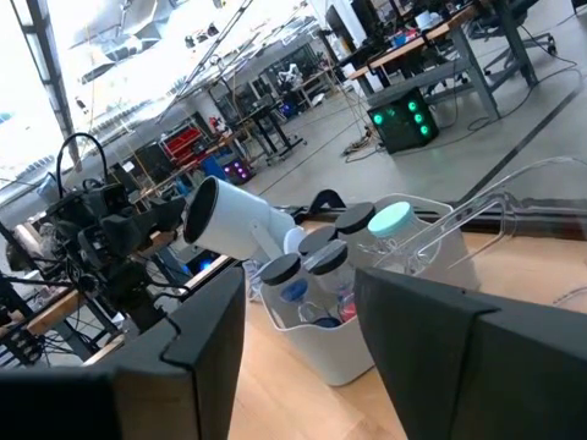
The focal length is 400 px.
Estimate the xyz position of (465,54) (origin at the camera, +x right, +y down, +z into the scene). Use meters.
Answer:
(1.252, -1.214, 2.991)

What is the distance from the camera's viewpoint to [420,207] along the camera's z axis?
42.9 centimetres

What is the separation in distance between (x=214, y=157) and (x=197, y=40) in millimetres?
1296

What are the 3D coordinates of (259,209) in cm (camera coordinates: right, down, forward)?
(-5.2, -1.6, 60.3)

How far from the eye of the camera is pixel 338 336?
0.350 m

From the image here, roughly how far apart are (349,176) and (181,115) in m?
2.055

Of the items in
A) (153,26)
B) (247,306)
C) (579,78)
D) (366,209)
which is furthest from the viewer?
(153,26)

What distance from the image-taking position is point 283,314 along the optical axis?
428 mm

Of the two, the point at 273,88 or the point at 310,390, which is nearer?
the point at 310,390

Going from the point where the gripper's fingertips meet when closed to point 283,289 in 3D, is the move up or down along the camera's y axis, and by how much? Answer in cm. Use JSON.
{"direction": "down", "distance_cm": 5.1}

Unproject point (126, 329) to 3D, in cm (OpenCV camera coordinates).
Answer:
(-34.0, 22.3, 78.8)

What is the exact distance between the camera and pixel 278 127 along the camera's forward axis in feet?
15.583

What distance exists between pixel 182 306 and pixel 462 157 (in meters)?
3.152

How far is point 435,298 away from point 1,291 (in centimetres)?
265.0

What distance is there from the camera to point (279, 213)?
635mm

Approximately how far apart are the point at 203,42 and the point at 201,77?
0.381 metres

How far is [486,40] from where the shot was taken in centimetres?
365.3

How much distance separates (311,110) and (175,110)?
64.79 inches

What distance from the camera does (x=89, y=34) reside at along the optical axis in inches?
148.51

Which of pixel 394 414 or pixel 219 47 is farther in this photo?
pixel 219 47

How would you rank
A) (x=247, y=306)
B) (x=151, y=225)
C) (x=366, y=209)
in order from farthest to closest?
1. (x=247, y=306)
2. (x=151, y=225)
3. (x=366, y=209)

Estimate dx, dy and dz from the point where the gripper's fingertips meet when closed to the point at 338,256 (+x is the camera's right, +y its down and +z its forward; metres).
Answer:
(0.036, 0.014, 0.256)

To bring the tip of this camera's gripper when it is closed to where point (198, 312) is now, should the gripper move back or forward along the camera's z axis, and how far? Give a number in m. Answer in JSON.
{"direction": "back", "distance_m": 0.034}

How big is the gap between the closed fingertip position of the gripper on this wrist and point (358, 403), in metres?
0.274

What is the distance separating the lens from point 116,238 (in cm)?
54.0

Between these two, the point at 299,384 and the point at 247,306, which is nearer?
the point at 299,384

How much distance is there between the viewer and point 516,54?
3.315m
